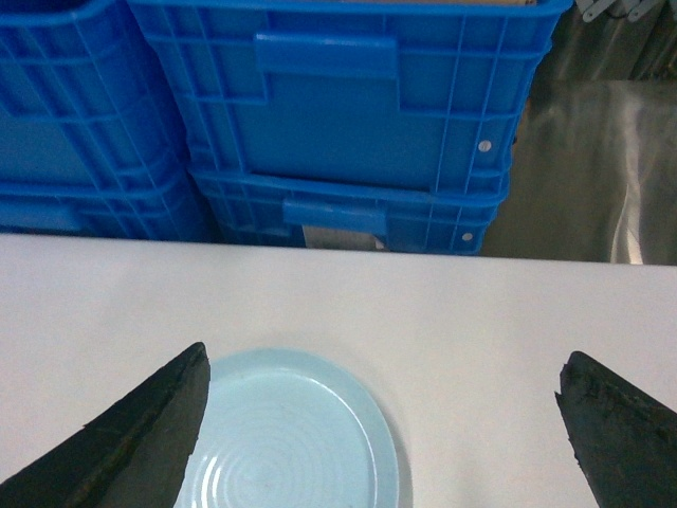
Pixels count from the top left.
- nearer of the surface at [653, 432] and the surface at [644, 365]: The surface at [653, 432].
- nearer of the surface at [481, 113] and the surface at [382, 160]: The surface at [481, 113].
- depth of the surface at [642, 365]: 328 millimetres.
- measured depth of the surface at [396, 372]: 328 millimetres.
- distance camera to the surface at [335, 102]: 339 millimetres.
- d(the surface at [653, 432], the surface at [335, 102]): 316 millimetres.
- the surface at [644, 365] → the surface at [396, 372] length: 194 millimetres.
